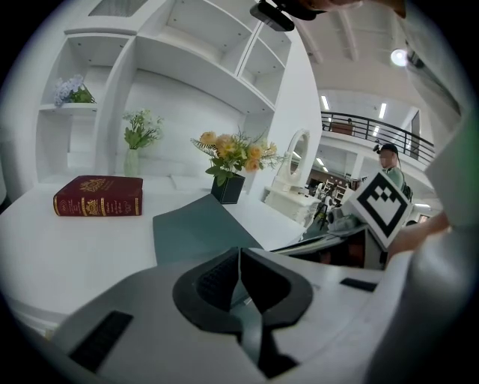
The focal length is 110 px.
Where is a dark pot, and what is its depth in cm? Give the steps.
Pixel: (227, 193)
Edge pixels: (211, 189), (241, 189)
Size in the image = 241 - 211 = 30 px
Real size ≈ 12.2 cm
Distance from the camera = focal length · real size / size in the image = 110 · 12.2 / 30 = 44.7 cm
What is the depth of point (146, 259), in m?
0.136
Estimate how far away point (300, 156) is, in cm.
155.0
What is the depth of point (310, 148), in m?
1.641
